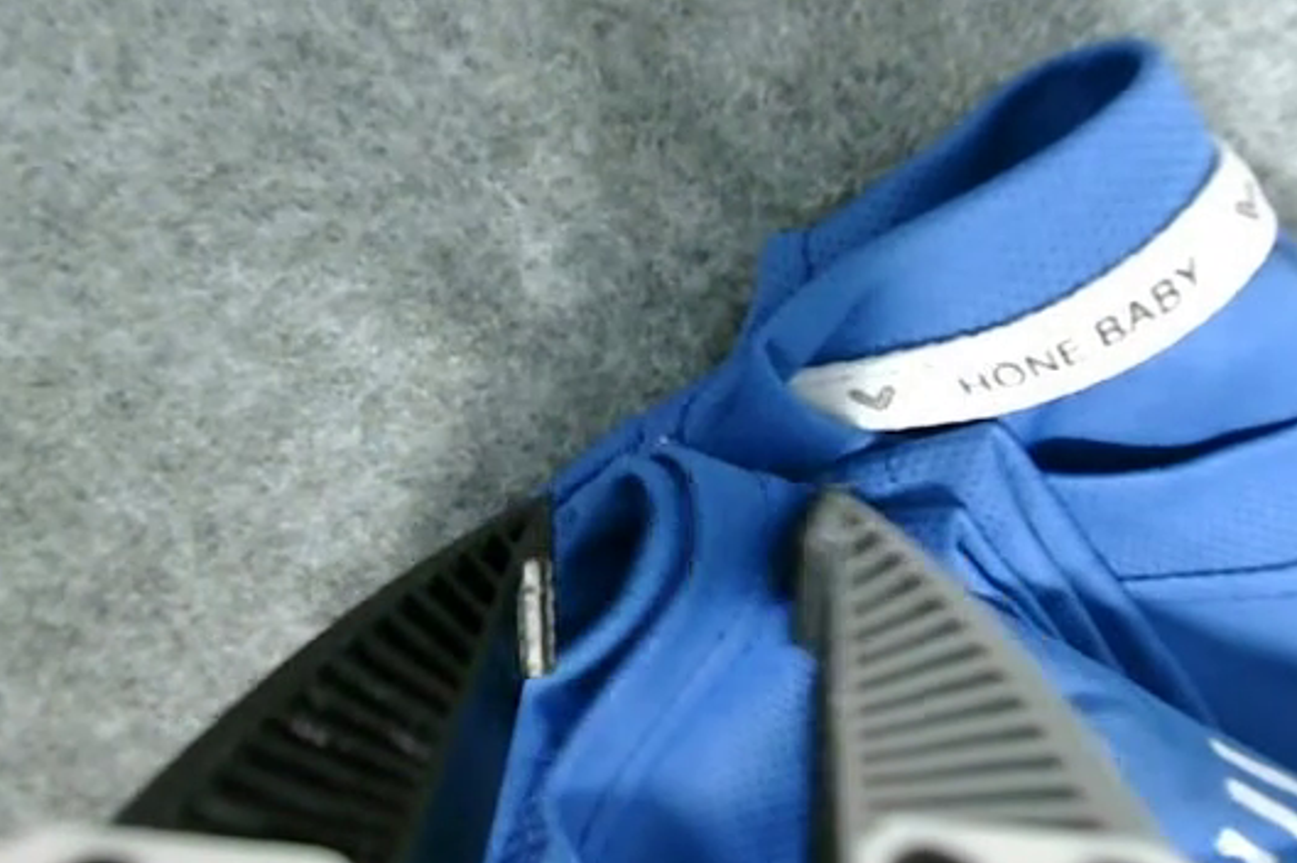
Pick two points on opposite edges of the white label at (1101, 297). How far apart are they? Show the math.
Actual size ≈ 4.8 cm
Endpoints: (855, 428), (1271, 207)
Apparent size = √((1271 − 855)² + (428 − 207)²) = 471 px
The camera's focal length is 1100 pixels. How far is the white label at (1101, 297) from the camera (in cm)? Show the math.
Depth = focal length × actual size / apparent size = 1100 × 4.8 / 471 = 11.2 cm
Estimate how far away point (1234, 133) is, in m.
0.141
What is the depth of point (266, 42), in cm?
13.6
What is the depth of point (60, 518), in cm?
14.5
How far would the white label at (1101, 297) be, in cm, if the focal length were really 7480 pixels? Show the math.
Depth = focal length × actual size / apparent size = 7480 × 4.8 / 471 = 76.2 cm
